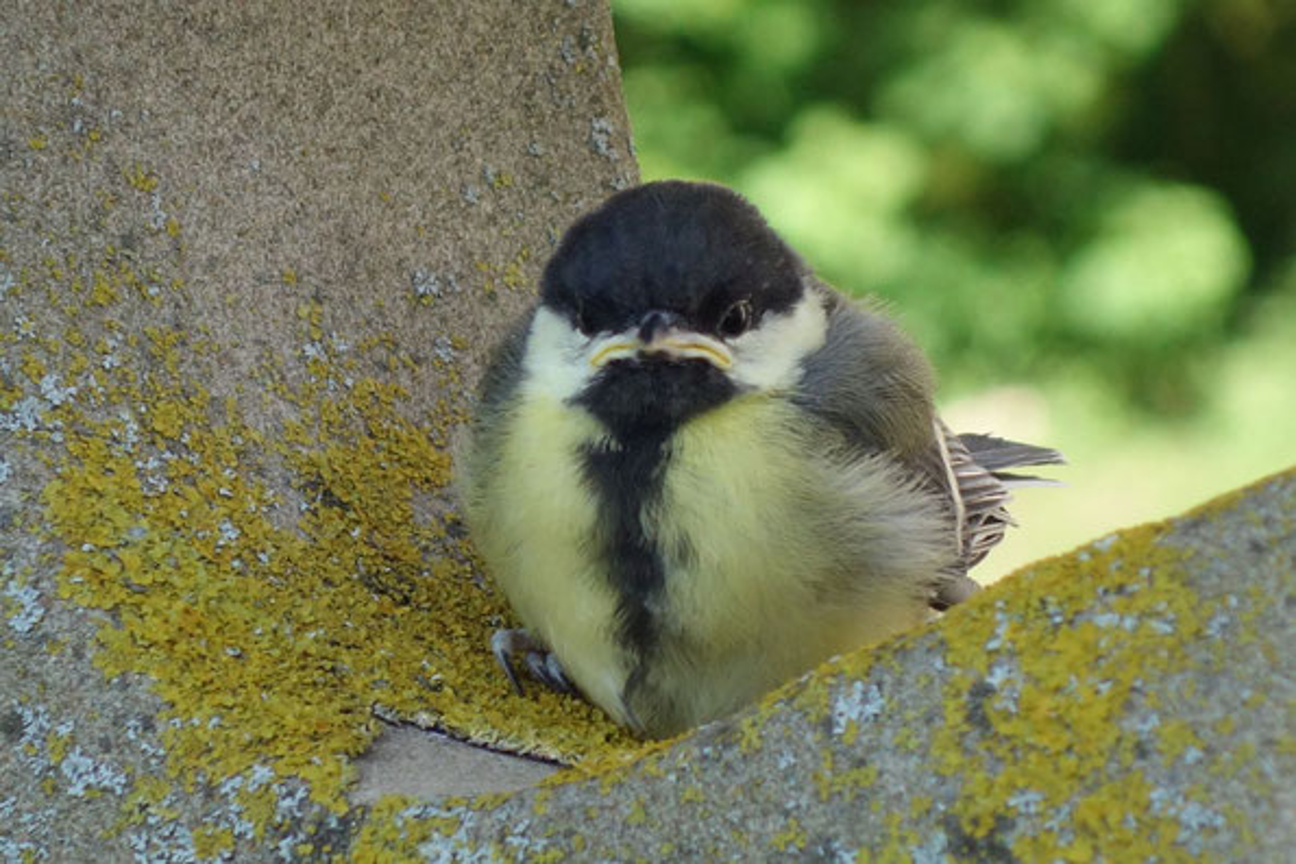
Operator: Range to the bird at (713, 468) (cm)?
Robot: 27.2
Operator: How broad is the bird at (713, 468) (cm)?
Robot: 5.4
